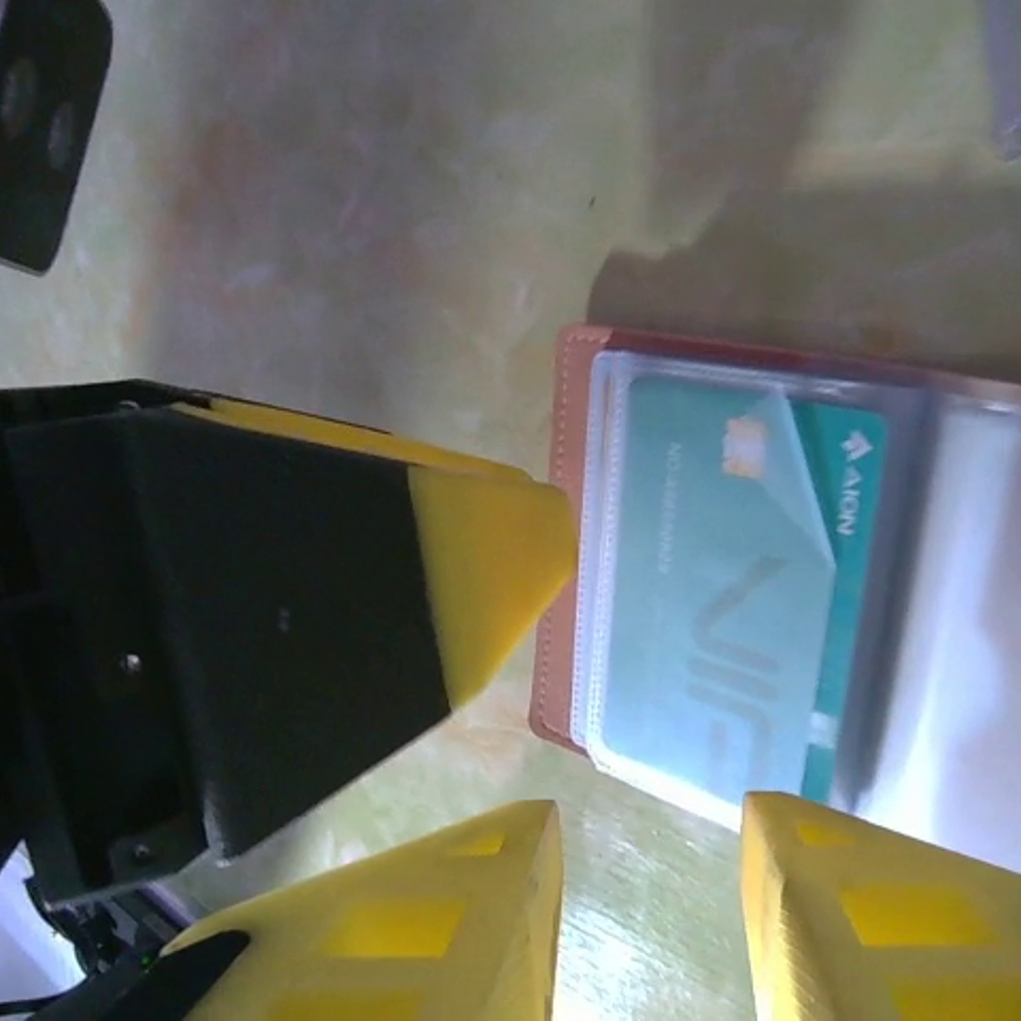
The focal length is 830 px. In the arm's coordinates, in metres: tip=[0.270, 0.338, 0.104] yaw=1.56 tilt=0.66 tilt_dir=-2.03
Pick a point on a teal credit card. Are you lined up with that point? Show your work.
Teal credit card: pixel (749, 490)
Going straight down, the gripper lands at: (879, 650)
Error right in the image: about -0.025 m
Error up in the image: about 0.029 m
Image right, in the arm's axes = (cos(yaw), sin(yaw)) = (cos(1.56), sin(1.56)) = (0.011, 1.000)
Image up, in the arm's axes = (-sin(yaw), cos(yaw)) = (-1.000, 0.011)
Move = error right * image right + error up * image up = -0.025 * (0.011, 1.000) + 0.029 * (-1.000, 0.011) = (-0.029, -0.025) m
Target = tip + move = (0.270, 0.338) + (-0.029, -0.025) = (0.241, 0.313) m
Distance to move = sqrt((-0.029)^2 + (-0.025)^2) = 0.038 m
Lined up (within 0.02 m)? 0.038 >= 0.02, so no
